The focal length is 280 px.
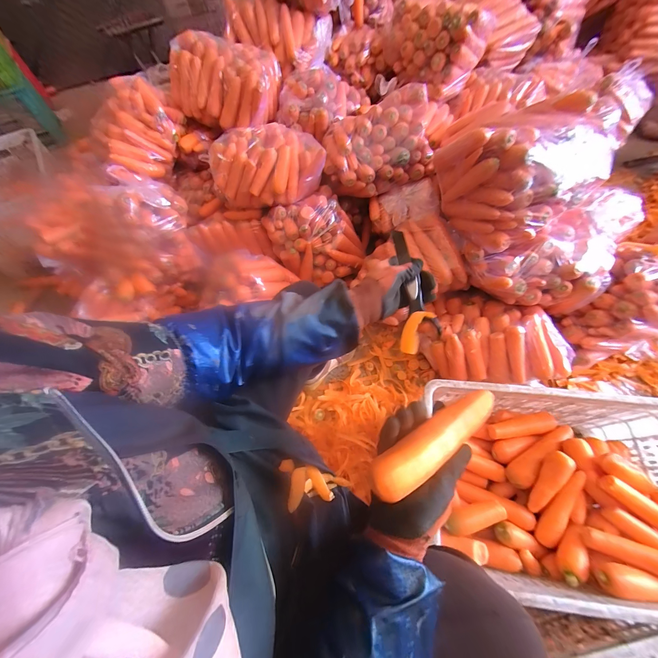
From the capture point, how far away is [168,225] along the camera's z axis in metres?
0.884

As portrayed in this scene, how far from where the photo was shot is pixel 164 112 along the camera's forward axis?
3.208 ft

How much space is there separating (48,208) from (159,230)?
36.8 cm

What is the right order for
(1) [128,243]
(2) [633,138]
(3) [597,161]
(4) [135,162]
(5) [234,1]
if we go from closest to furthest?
(3) [597,161]
(1) [128,243]
(4) [135,162]
(5) [234,1]
(2) [633,138]

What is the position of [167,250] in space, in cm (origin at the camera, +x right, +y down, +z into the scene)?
(-52.5, -25.5, 91.2)

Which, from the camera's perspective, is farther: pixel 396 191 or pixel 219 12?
pixel 219 12

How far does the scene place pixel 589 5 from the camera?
1.208m

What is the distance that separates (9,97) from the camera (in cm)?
132.0

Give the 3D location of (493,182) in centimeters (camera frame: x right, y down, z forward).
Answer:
(36.6, -32.6, 62.4)

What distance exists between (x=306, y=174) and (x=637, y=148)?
1.747 meters

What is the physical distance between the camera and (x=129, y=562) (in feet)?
0.486

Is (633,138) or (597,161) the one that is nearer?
(597,161)

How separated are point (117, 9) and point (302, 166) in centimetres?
201.0

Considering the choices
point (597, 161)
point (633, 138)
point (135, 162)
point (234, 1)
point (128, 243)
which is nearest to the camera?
point (597, 161)

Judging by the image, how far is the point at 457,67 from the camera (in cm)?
97.9

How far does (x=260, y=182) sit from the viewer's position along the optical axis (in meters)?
0.922

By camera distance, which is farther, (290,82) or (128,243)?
(290,82)

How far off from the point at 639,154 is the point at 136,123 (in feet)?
7.418

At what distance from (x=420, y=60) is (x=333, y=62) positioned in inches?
12.86

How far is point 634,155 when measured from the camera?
142.4cm

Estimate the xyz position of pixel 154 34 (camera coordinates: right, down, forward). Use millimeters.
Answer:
(-1118, -1884, 1789)

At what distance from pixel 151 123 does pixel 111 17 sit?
1664 mm

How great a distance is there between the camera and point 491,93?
1.080 m
